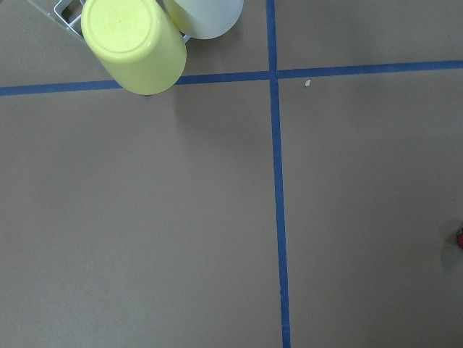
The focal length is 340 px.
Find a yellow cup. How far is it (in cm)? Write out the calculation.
Location: (134, 39)
Endpoints: (102, 63), (166, 14)
Span in pixels = √((166 - 102)² + (63 - 14)²) = 81 px
Physical span ≈ 5.9 cm
Distance = focal length × physical span / span in pixels = 340 × 5.9 / 81 = 24.8 cm
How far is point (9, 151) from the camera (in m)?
0.394
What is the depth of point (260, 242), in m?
0.401
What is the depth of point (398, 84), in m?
0.389
